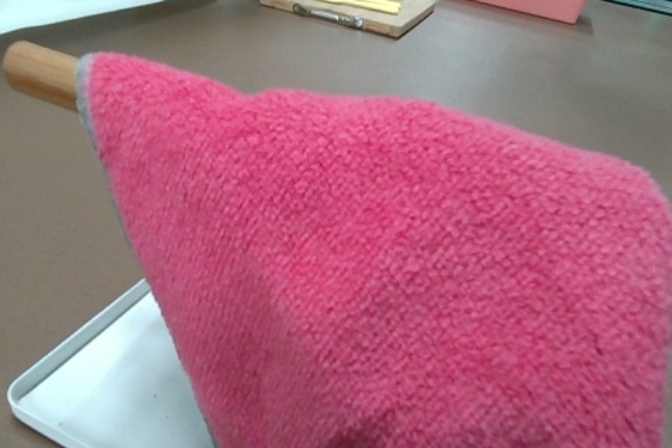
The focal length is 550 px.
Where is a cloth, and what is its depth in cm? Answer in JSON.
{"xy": [414, 297], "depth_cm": 10.8}
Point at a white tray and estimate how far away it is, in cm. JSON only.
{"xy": [108, 395], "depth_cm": 22.9}
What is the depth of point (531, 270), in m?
0.104
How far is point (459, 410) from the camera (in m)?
0.101
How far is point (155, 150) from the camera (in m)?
0.137
